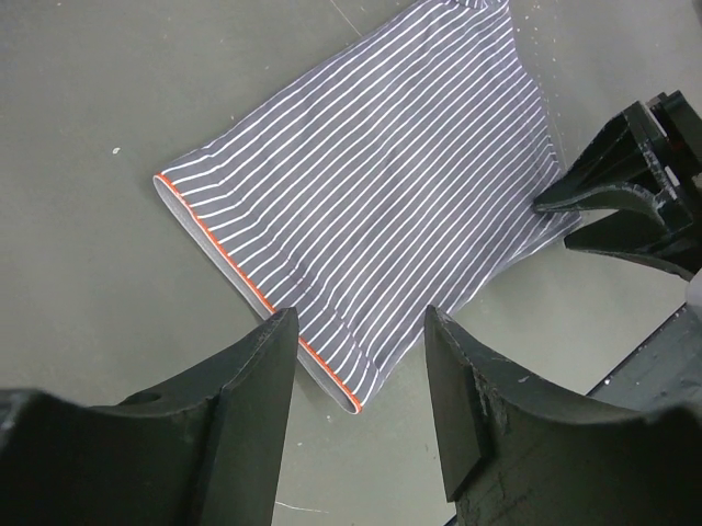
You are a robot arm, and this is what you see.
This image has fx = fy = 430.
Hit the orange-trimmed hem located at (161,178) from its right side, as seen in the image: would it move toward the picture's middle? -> No
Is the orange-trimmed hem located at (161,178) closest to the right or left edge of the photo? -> Left
